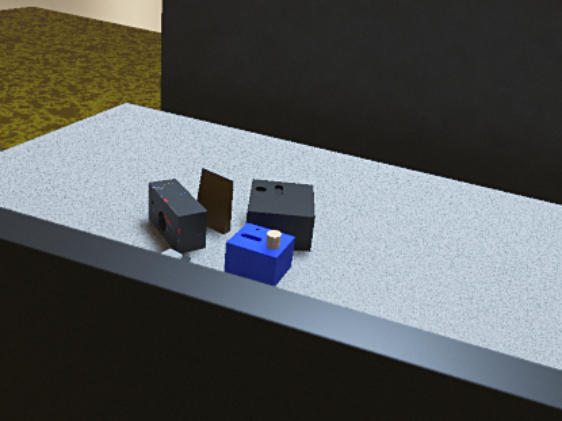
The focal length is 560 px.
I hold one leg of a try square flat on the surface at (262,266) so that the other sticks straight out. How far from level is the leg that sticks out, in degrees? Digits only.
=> 0
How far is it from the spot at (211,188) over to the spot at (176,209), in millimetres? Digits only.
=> 78
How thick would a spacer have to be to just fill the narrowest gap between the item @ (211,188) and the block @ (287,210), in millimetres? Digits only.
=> 22
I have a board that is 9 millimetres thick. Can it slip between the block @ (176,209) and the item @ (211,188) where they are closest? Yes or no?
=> yes
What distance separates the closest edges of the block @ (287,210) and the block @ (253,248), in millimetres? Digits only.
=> 16
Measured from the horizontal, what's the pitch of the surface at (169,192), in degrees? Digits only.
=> 1
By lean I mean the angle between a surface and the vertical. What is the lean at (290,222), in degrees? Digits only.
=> 1
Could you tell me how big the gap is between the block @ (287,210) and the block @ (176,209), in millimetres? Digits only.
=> 52
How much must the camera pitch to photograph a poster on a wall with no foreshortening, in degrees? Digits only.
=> 28
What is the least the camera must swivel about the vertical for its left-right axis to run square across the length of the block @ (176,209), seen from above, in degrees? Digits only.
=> 34
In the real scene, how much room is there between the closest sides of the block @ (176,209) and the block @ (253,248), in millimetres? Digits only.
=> 49
